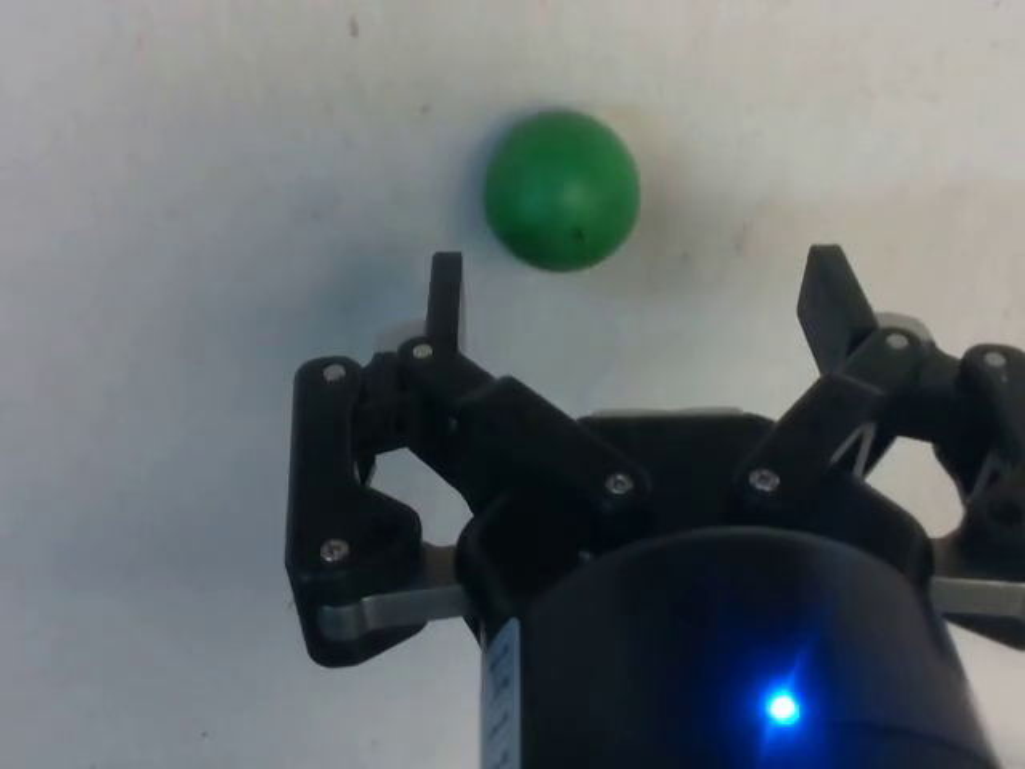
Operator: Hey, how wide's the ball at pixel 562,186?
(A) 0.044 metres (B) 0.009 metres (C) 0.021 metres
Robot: (A) 0.044 metres
